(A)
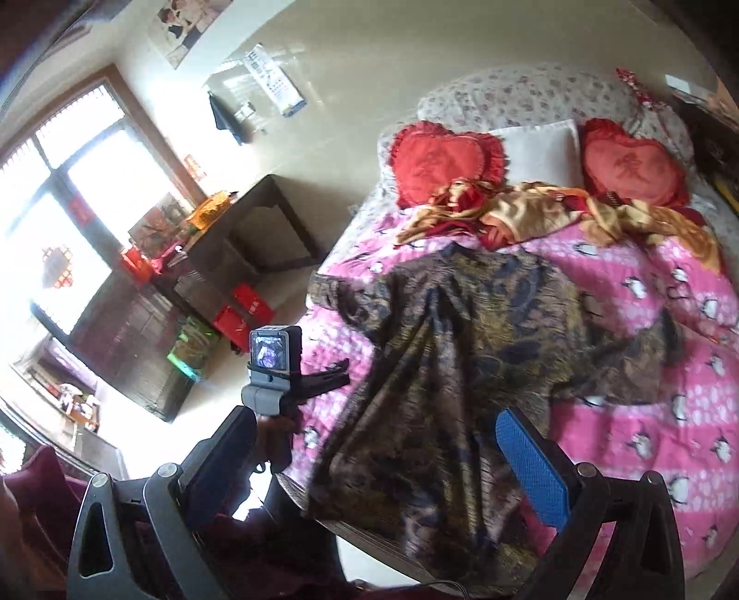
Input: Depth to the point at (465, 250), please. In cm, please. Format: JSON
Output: {"result_cm": 53.4}
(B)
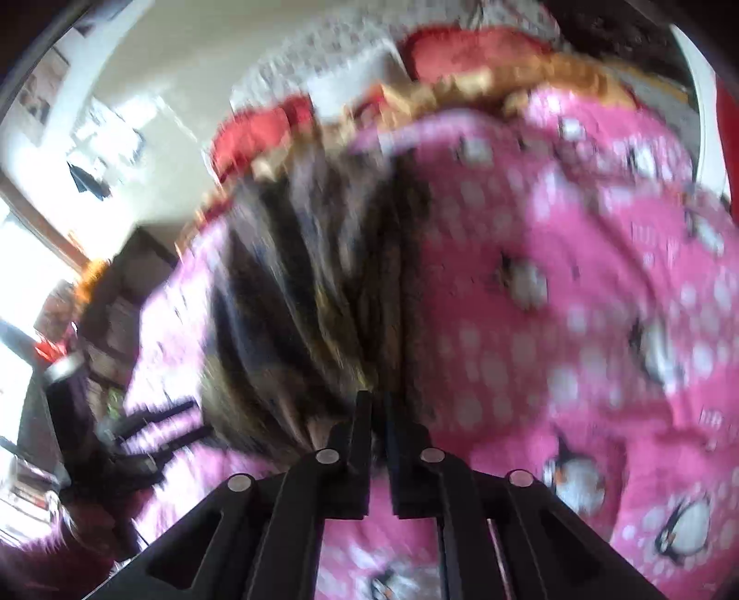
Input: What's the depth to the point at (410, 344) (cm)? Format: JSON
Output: {"result_cm": 17.5}
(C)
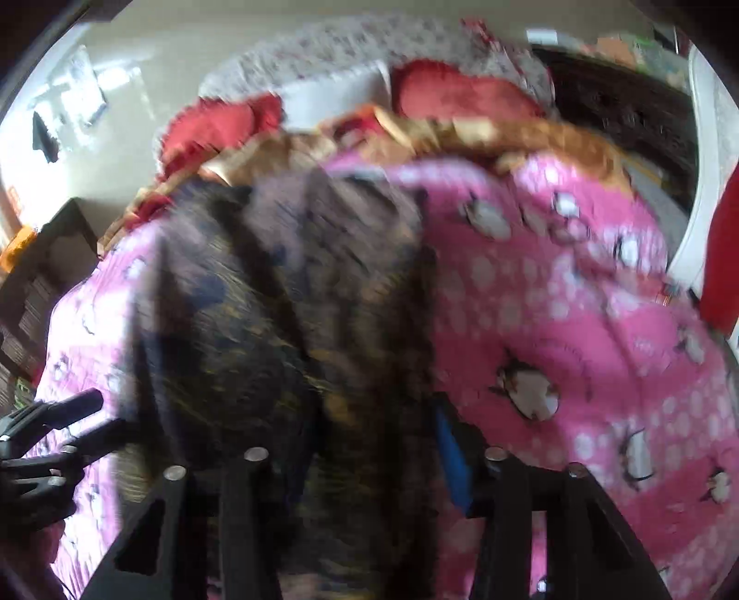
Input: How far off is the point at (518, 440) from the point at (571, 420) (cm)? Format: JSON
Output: {"result_cm": 3.5}
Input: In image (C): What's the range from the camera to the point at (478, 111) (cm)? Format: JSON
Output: {"result_cm": 49.1}
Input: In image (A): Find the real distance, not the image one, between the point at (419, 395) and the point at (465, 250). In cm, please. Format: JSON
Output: {"result_cm": 29.9}
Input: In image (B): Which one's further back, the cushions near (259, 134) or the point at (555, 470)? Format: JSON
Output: {"result": "cushions near (259, 134)"}
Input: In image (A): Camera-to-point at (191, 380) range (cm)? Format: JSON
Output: {"result_cm": 192.5}
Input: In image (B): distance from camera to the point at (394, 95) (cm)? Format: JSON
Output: {"result_cm": 29.4}
